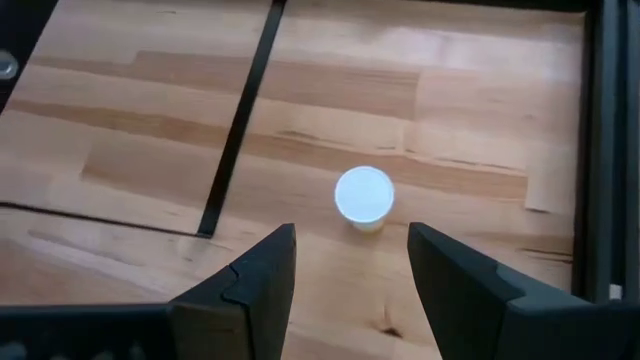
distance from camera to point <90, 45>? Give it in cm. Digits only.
27.6

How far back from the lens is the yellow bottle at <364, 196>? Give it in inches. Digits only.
5.7

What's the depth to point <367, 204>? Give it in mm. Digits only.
143

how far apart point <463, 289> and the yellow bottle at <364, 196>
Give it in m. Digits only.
0.075

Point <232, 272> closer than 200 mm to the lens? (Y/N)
Y

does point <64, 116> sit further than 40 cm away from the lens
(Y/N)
N

